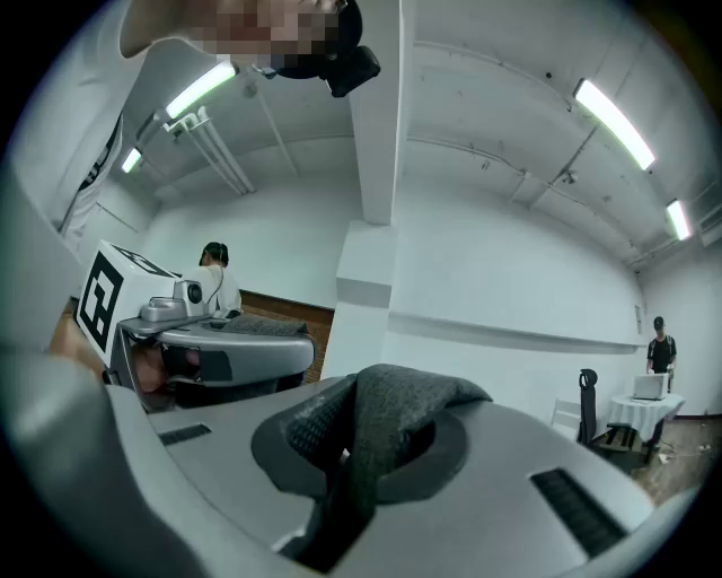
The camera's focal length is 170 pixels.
**Distance to point x=414, y=230 exceeds distance to point x=386, y=217 by how much?**
25 centimeters.

**Distance to point x=288, y=189 exceeds distance to point x=492, y=234 by how much?**
52 centimeters.

**Distance to point x=285, y=177 exceeds distance to point x=430, y=340 by how much?**
71 centimeters.

**Find the distance between point x=331, y=269 and the camera.**
172 centimeters.

**How far is point x=430, y=340 away from point x=288, y=189?**
267 centimeters.

**Distance between point x=285, y=177 and point x=331, y=269 please**
183 centimeters.

